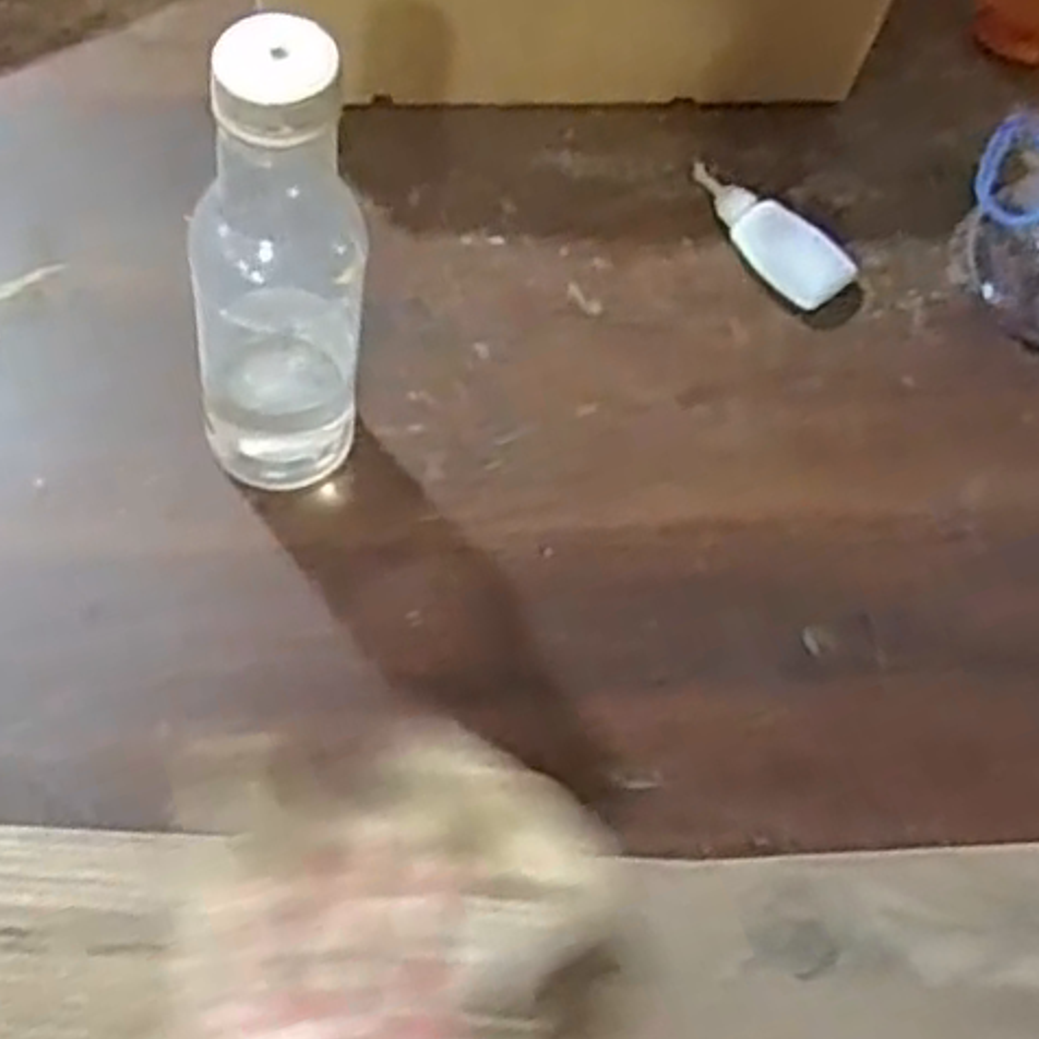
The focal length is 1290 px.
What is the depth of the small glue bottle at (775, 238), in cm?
62.1
